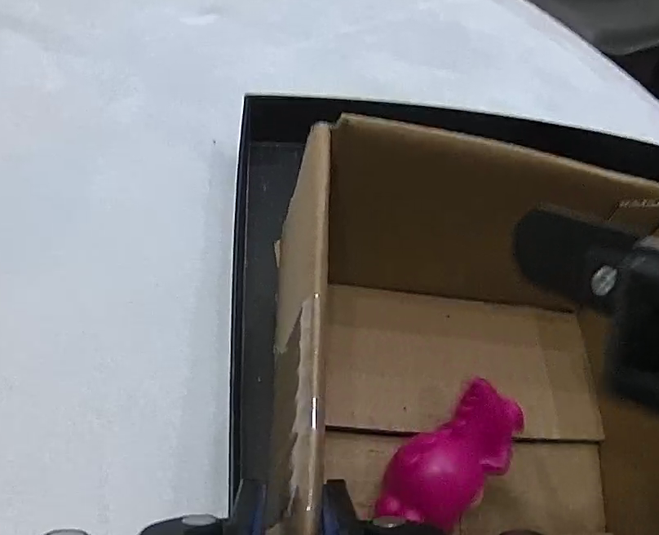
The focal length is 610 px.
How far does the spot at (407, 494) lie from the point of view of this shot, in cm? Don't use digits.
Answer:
Twenty centimetres.
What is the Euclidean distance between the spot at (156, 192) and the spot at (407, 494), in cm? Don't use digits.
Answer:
Twenty centimetres.
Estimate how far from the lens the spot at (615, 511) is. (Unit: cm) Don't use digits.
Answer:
Twenty-three centimetres.
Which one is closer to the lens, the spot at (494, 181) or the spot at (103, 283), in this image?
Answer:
The spot at (494, 181).
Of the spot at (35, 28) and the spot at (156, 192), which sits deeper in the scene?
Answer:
The spot at (35, 28).
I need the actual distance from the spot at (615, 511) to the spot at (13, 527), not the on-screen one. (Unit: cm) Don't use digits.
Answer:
Twenty-six centimetres.
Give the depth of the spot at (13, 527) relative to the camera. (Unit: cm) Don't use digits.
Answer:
Twenty centimetres.
